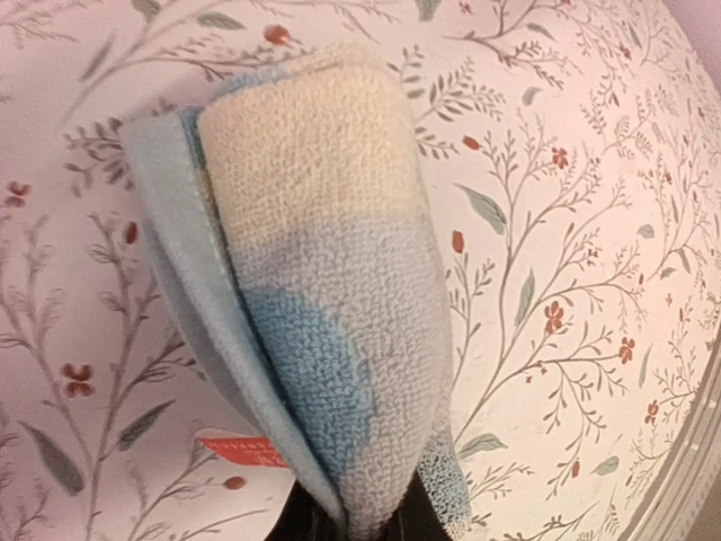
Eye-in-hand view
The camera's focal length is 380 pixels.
**Question:** What is the distance between the camera and the point at (555, 504)? Give it in cm.
**Answer:** 16.4

**Question:** What is the distance between the camera and the point at (563, 271)? Give it in cm.
**Answer:** 17.8

**Question:** What is the distance between the camera and the point at (560, 60)? Give it in cm.
**Answer:** 20.3

**Question:** What is the distance between the camera and the point at (382, 308)? Give it in cm.
**Answer:** 6.7

**Question:** What is the distance between the camera and the point at (64, 311)? Give it in cm.
**Answer:** 11.0

**Question:** What is the distance between the camera and the point at (53, 87)? Give it in cm.
**Answer:** 11.4

**Question:** What depth would a depth sensor at the camera report for the point at (647, 30)? Give it in cm.
**Answer:** 27.0

